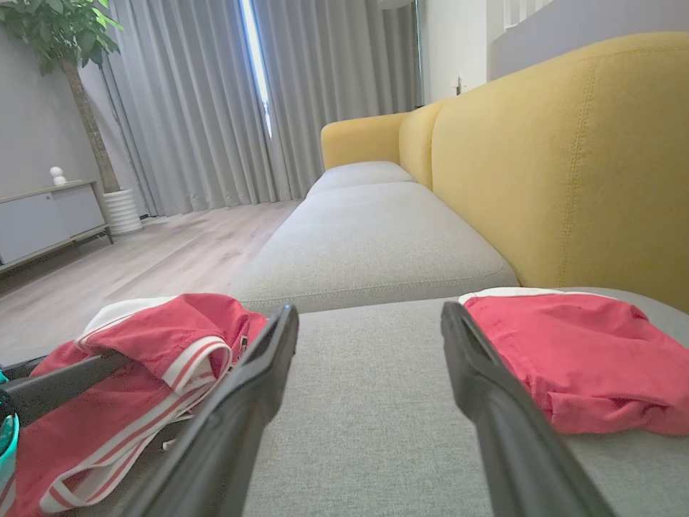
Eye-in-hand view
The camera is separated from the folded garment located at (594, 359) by twenty-four centimetres.
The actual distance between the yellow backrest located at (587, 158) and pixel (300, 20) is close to three hundred forty-nine centimetres.
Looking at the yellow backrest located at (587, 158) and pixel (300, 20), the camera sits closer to the yellow backrest located at (587, 158).
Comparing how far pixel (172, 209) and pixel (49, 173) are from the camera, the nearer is pixel (49, 173).
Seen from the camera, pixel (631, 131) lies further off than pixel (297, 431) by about twenty-one centimetres.
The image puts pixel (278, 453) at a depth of twenty-three centimetres.
